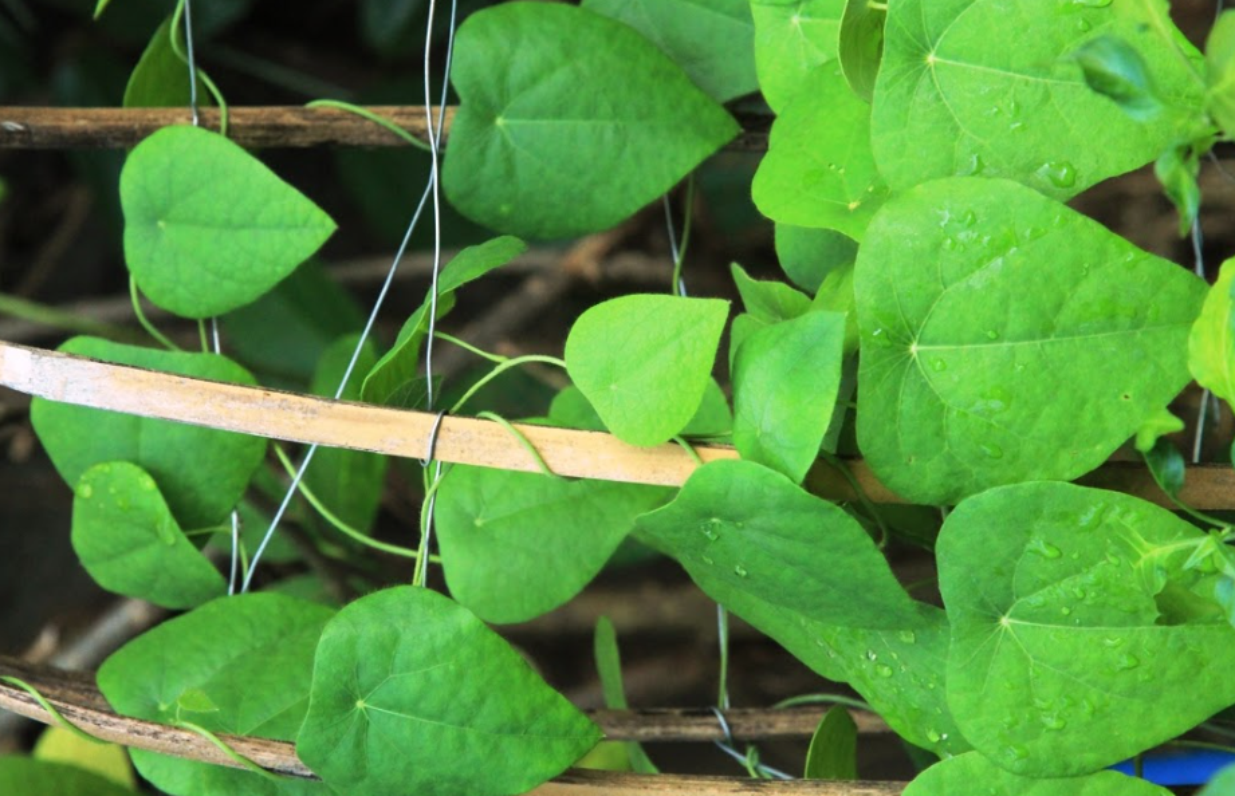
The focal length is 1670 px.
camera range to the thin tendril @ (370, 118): 44.7 centimeters.
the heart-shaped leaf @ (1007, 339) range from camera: 36.8 centimeters.
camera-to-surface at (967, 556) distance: 37.4 centimeters.
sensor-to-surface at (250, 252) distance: 42.9 centimeters.
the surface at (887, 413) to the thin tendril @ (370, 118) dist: 16.5 centimeters.
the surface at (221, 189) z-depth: 42.9 centimeters.
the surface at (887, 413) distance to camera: 37.7 centimeters.
